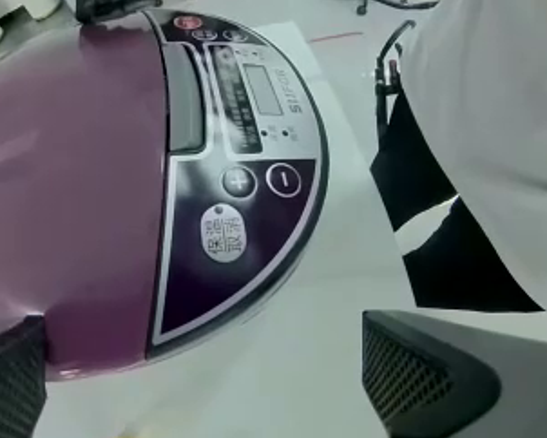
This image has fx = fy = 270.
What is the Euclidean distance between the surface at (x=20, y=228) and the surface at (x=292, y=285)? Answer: approximately 264mm
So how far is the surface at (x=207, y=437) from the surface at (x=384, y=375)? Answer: approximately 257mm
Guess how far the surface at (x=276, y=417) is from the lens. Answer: approximately 261mm
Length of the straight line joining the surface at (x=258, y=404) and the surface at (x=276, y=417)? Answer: approximately 23mm
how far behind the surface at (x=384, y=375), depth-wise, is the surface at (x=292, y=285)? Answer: approximately 214mm
